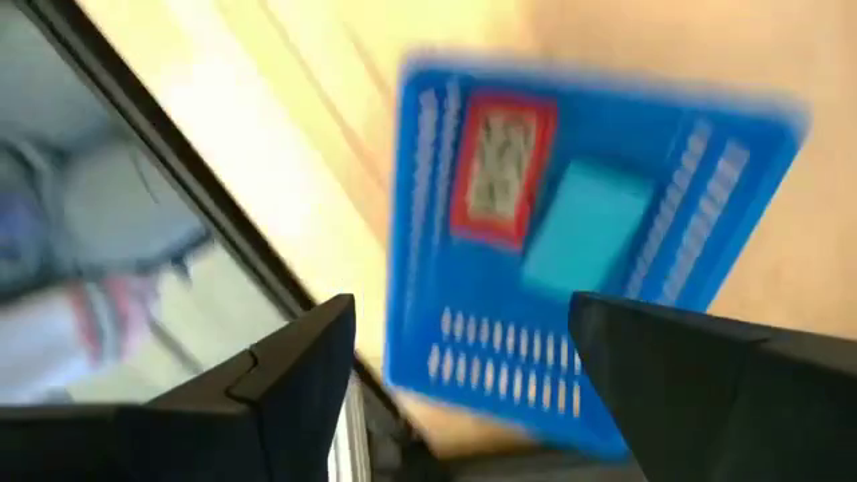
- Would the horizontal pixel coordinate of the centre be smaller than that of the teal block at 603,198?
- yes
- A hand reaching in from which edge of the photo is more likely to knock the teal block at 603,198, right or left?
- right
